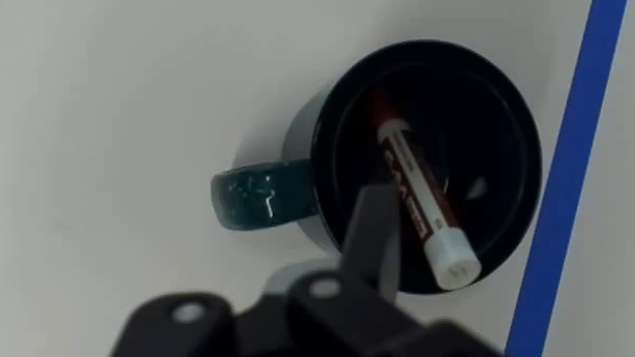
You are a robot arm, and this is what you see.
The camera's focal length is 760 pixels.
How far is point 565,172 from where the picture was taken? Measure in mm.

426 millimeters

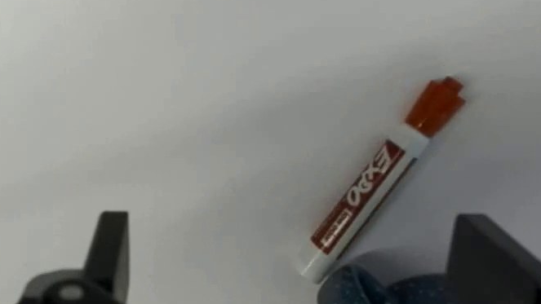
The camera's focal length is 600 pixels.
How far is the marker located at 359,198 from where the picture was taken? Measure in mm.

312 millimeters

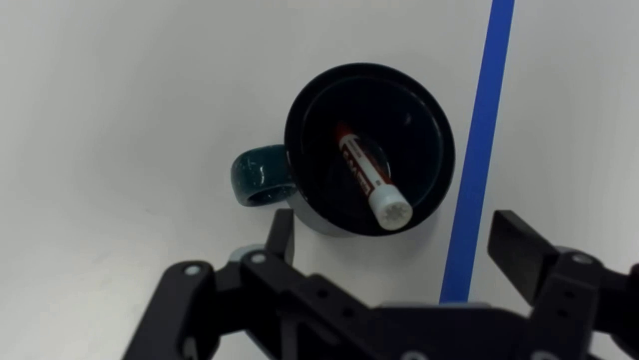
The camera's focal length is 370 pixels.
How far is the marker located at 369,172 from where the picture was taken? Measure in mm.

214 millimeters

